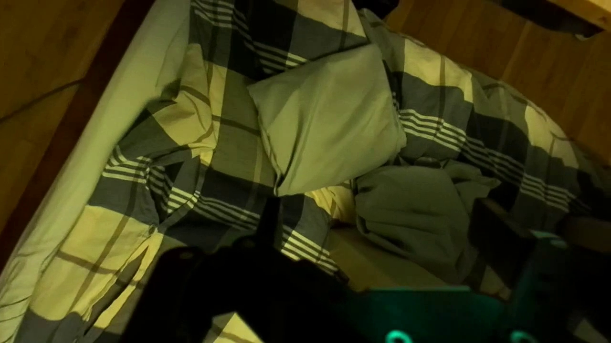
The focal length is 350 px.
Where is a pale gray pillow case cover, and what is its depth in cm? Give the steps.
Pixel: (329, 119)
Edges: (310, 62), (345, 180)
Span in pixels = √((345 - 310)² + (180 - 62)²) = 123 px
True span ≈ 18.0 cm
Depth = focal length · true span / span in pixels = 350 · 18.0 / 123 = 51.2 cm
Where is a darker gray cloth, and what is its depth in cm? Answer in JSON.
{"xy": [405, 210], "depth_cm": 49.1}
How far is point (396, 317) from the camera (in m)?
0.077
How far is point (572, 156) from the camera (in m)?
0.698
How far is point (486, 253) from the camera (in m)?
0.146
